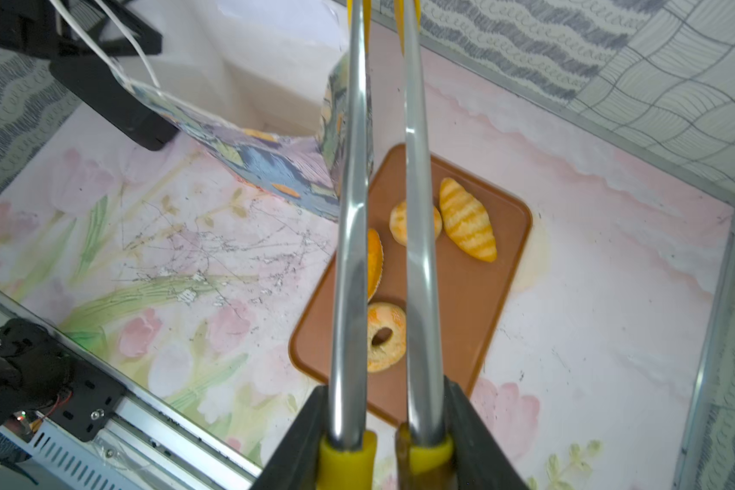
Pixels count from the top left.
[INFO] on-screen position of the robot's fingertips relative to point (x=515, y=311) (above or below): Below.
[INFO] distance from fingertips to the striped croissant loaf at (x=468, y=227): 14.6 inches.
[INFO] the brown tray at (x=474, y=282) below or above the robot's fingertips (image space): Above.
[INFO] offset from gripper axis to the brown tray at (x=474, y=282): Right by 5.6 inches, down by 7.1 inches.
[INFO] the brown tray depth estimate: 18.2 inches.
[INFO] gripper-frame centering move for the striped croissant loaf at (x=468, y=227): Right by 5.0 inches, down by 3.8 inches.
